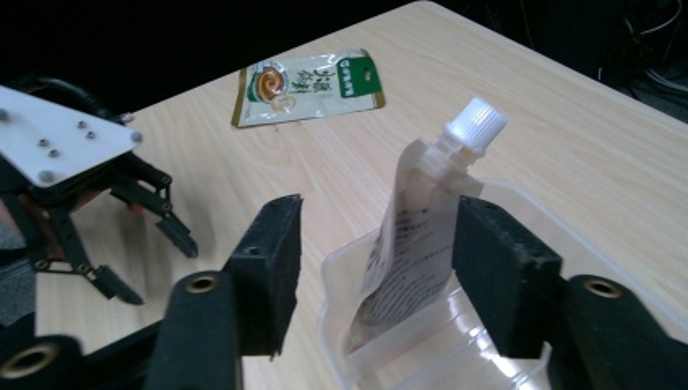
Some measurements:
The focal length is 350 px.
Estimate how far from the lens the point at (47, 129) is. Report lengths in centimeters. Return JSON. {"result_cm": 19.5}
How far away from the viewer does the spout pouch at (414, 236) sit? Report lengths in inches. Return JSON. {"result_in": 6.8}
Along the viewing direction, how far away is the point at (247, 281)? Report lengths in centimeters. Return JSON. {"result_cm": 6.9}
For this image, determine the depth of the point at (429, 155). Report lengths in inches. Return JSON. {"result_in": 6.1}
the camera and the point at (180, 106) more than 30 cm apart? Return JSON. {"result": true}
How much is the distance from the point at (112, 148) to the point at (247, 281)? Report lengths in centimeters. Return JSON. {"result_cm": 19.3}
